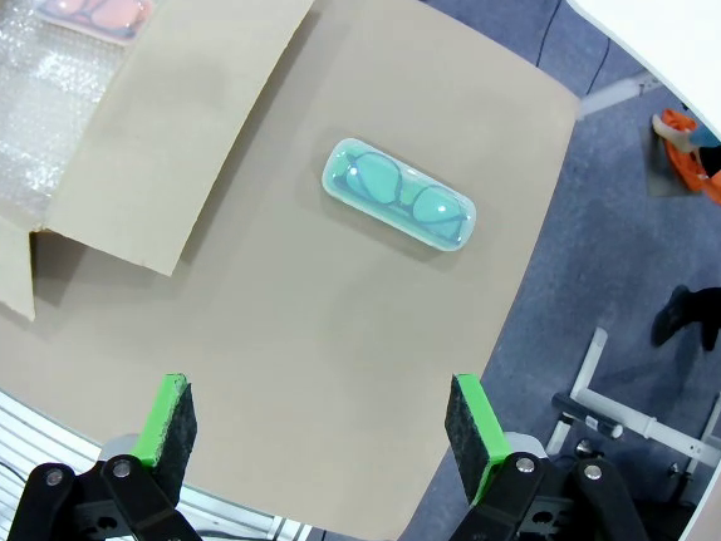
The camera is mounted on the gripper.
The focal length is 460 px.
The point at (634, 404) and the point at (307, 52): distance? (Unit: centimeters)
190.0 cm.
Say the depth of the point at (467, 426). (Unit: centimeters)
11.7 cm.
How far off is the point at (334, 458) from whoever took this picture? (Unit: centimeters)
46.6 cm.
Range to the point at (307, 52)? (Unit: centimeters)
44.1 cm.
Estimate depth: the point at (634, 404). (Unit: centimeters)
164.2 cm.
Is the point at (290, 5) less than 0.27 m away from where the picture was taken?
Nope.
